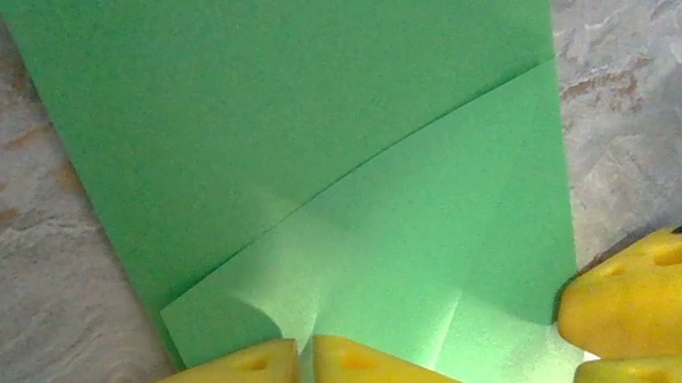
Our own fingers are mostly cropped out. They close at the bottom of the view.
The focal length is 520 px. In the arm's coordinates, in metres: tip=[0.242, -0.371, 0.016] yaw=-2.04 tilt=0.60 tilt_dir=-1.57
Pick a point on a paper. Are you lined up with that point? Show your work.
Paper: at (237, 21)
Spot straight below the gripper: (296, 361)
Gap right in the picture ≈ -0.011 m
Gap up in the picture ≈ 0.059 m
Picture right, in the arm's axes = (cos(yaw), sin(yaw)) = (cos(-2.04), sin(-2.04)) = (-0.452, -0.892)
Picture up, in the arm's axes = (-sin(yaw), cos(yaw)) = (0.892, -0.452)
Move = gap right × picture right + gap up × picture up = -0.011 × (-0.452, -0.892) + 0.059 × (0.892, -0.452) = (0.058, -0.017) m
Target = tip + move = (0.242, -0.371) + (0.058, -0.017) = (0.300, -0.388) m
Distance to move = √(0.058² + (-0.017)²) = 0.060 m
Lined up (within 0.02 m)? 0.060 ≥ 0.02, so no
